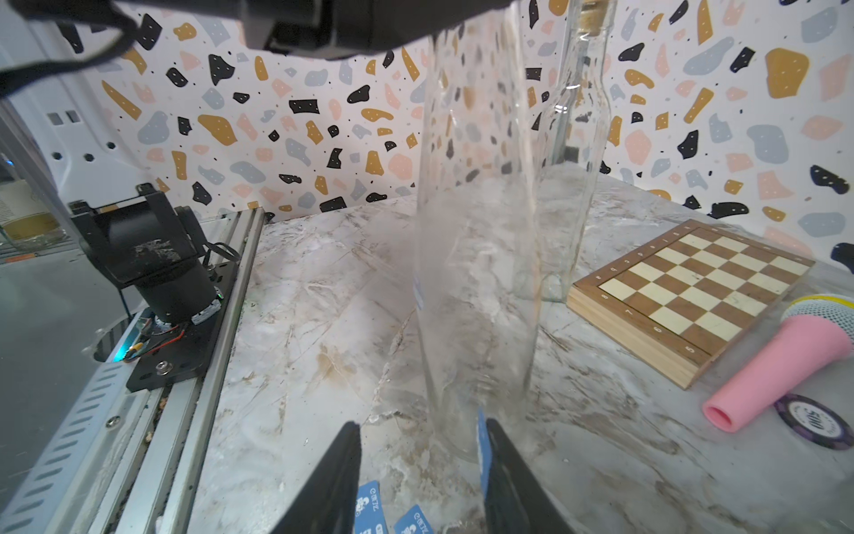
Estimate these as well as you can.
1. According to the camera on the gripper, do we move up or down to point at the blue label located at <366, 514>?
Down.
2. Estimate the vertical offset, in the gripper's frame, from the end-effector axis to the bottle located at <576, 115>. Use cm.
8.1 cm up.
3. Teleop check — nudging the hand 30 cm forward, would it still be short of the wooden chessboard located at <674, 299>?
No.
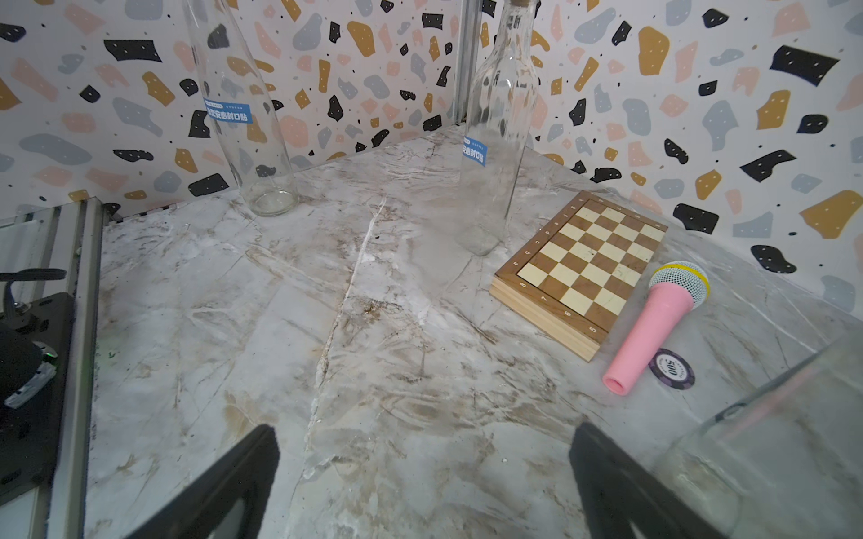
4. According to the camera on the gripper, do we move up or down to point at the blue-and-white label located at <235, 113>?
Up.
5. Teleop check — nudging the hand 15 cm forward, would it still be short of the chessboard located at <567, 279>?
Yes.
